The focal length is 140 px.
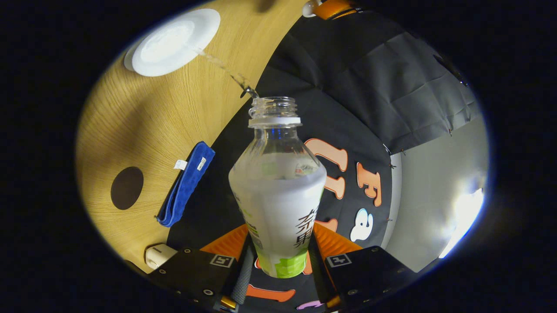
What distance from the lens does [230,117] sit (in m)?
0.512

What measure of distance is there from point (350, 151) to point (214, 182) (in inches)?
27.69

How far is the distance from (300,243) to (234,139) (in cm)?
50.0

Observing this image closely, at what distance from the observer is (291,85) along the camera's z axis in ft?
1.985

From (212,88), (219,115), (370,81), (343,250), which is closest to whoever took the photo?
(343,250)

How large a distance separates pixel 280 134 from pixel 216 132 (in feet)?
1.503

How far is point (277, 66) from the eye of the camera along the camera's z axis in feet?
1.886

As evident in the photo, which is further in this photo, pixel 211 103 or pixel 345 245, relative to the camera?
pixel 211 103

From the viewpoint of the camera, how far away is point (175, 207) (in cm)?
29.0

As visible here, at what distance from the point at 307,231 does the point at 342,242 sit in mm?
33

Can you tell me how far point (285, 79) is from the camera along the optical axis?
1.956 feet

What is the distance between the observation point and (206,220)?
414 millimetres

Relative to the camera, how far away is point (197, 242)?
1.239ft

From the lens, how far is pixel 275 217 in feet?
0.223

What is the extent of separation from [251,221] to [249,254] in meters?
0.038

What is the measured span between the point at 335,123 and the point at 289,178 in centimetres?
70.5

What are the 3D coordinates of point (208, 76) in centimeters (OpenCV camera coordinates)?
(-13.6, -18.3, 19.7)

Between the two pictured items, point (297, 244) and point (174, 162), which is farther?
point (174, 162)

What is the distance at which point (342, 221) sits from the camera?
608mm

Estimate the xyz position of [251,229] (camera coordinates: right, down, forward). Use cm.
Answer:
(-2.0, 5.5, 8.5)

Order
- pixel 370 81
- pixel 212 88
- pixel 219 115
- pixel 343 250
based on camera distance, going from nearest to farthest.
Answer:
pixel 343 250 → pixel 212 88 → pixel 219 115 → pixel 370 81

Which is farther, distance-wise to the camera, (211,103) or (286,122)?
(211,103)

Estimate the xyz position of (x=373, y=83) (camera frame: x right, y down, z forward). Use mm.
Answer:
(584, -542, 598)
